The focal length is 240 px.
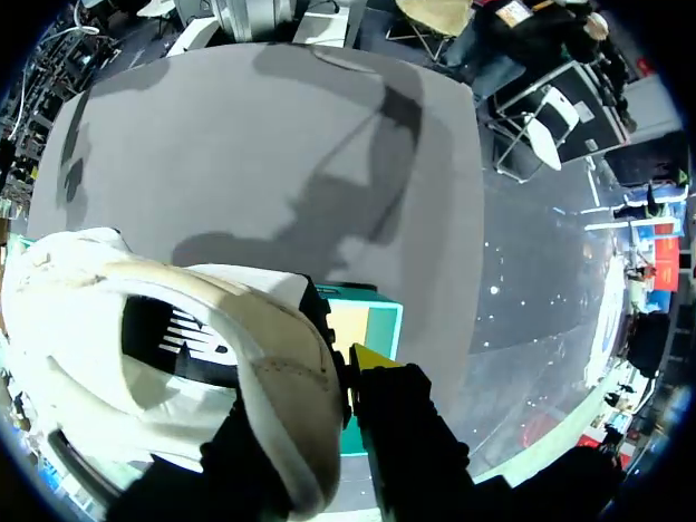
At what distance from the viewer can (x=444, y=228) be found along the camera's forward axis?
496mm

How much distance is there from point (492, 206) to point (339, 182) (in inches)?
56.95

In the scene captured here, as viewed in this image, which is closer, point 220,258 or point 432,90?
point 220,258

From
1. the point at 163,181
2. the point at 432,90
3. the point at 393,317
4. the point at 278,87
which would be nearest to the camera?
the point at 393,317

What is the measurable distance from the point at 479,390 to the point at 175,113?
2.26 m

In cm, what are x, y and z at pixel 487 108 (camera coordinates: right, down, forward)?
(117.9, -126.8, 140.8)

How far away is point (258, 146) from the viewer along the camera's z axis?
415mm

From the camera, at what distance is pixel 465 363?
0.52 metres

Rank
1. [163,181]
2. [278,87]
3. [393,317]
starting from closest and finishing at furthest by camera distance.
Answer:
[393,317] → [163,181] → [278,87]

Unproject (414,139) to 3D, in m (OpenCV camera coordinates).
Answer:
(0.154, -0.279, 0.480)

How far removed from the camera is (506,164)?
57.56 inches

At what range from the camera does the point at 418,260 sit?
483 millimetres

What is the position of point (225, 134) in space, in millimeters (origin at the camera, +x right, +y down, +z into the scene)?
(-258, -269, 400)

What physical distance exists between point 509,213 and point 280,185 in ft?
5.63

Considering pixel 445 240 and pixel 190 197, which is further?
pixel 445 240

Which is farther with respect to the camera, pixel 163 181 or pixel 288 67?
pixel 288 67

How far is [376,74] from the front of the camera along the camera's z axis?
0.46m

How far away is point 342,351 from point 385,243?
233 mm

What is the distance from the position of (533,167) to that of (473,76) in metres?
1.23

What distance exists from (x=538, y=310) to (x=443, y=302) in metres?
1.85

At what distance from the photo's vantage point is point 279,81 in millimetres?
416

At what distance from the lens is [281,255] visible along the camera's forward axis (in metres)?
0.43

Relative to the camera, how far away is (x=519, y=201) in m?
1.49
